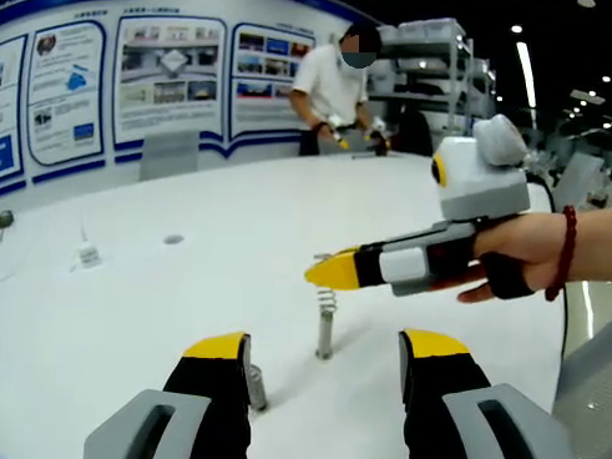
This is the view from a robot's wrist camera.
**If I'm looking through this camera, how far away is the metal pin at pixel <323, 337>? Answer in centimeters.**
22.9 cm

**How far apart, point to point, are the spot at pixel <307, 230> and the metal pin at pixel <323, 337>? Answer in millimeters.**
307 mm

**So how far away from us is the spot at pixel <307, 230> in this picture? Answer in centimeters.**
52.0 cm

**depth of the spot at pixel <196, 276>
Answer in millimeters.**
363 mm

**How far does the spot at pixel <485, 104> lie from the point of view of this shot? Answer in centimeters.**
249.4 cm

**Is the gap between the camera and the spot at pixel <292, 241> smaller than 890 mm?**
yep

